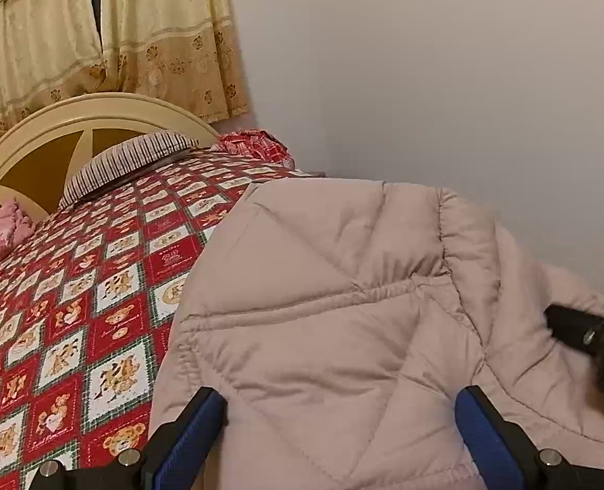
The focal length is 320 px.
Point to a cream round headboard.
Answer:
(74, 121)

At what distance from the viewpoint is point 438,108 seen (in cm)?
108.7

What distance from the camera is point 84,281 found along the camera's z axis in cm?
46.1

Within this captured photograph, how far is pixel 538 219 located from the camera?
899 mm

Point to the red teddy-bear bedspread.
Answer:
(48,334)

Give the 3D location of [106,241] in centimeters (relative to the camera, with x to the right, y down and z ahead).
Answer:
(-41.0, -2.3, 59.1)

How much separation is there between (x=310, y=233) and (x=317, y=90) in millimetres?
1747

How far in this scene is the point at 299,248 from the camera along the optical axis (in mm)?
167

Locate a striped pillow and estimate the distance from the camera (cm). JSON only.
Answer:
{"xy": [126, 162], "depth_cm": 110.4}

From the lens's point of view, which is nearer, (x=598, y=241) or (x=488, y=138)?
(x=598, y=241)

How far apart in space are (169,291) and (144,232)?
27.3 centimetres

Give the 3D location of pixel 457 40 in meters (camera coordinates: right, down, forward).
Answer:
(0.501, -0.747, 0.868)

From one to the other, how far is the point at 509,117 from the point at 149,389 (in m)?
1.150

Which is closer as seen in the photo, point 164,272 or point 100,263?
point 164,272

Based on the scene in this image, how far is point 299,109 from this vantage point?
1.744 metres

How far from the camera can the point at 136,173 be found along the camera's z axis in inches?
44.90

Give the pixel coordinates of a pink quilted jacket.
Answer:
[334,318]

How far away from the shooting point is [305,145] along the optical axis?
184.3cm

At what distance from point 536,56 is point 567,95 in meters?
0.152

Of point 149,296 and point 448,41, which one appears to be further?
point 448,41

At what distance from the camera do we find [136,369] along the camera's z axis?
0.861ft
